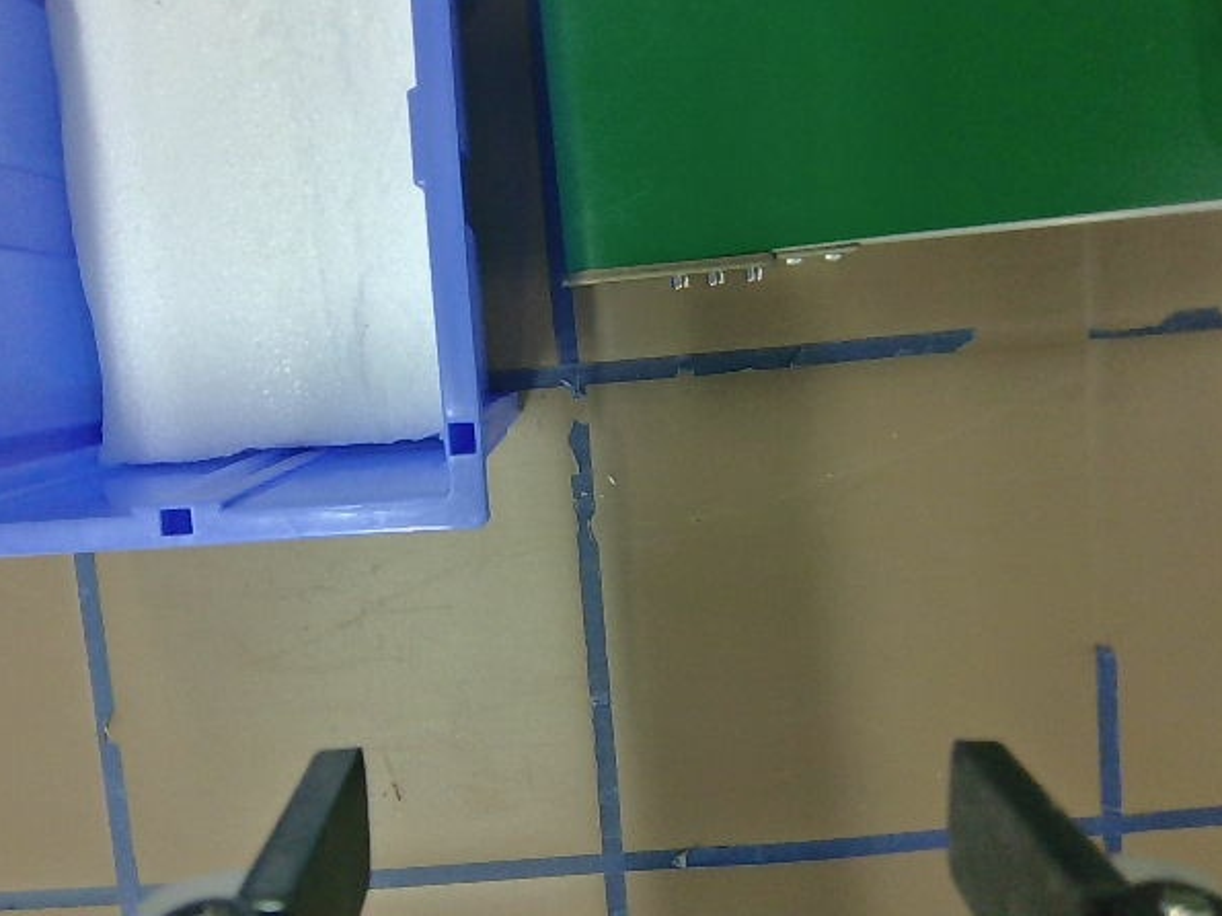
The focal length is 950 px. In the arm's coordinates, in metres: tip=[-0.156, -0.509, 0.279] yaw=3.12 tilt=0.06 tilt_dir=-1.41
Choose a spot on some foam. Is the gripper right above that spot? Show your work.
Foam: at (235, 64)
Going straight down, the gripper lands at: (615, 516)
Offset right in the picture ≈ -0.156 m
Offset up in the picture ≈ 0.199 m
Picture right, in the arm's axes = (cos(yaw), sin(yaw)) = (cos(3.12), sin(3.12)) = (-1.000, 0.022)
Picture up, in the arm's axes = (-sin(yaw), cos(yaw)) = (-0.022, -1.000)
Move = offset right · picture right + offset up · picture up = -0.156 · (-1.000, 0.022) + 0.199 · (-0.022, -1.000) = (0.152, -0.202) m
Goal = tip + move = (-0.156, -0.509) + (0.152, -0.202) = (-0.004, -0.711) m
Distance to move = √(0.152² + (-0.202)²) = 0.253 m
Lined up (within 0.02 m)? 0.253 ≥ 0.02, so no
